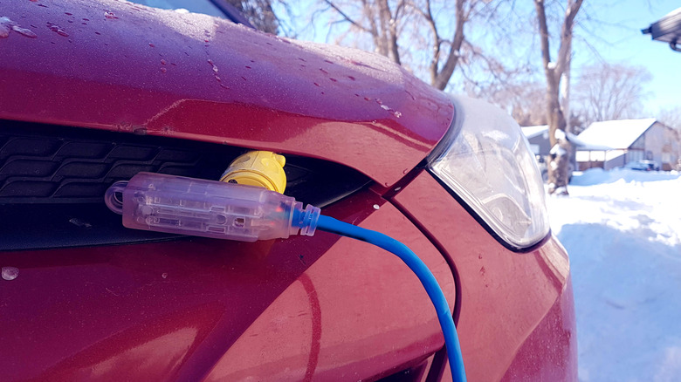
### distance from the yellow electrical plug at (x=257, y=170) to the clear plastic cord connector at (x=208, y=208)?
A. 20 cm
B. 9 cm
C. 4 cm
C

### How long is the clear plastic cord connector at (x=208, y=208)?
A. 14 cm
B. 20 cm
A

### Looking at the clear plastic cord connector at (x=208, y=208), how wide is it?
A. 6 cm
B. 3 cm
B

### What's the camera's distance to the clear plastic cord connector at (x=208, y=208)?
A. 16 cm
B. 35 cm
B

